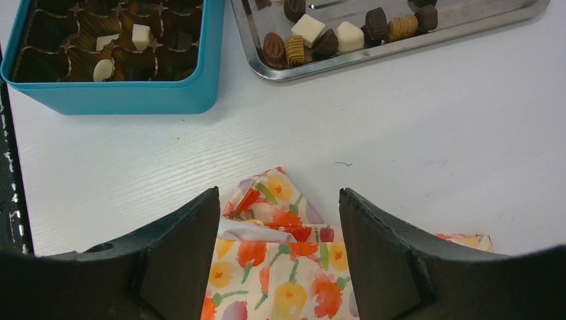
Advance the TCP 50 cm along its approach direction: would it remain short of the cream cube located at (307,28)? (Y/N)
N
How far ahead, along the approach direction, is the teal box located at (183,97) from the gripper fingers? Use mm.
Approximately 135 mm
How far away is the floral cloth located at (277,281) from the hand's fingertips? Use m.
Approximately 0.121 m
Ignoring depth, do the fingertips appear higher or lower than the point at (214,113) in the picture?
Lower
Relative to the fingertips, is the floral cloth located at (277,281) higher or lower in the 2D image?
Lower
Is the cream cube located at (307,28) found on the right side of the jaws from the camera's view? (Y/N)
Y
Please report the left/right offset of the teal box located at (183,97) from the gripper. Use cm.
Left 9.0 cm
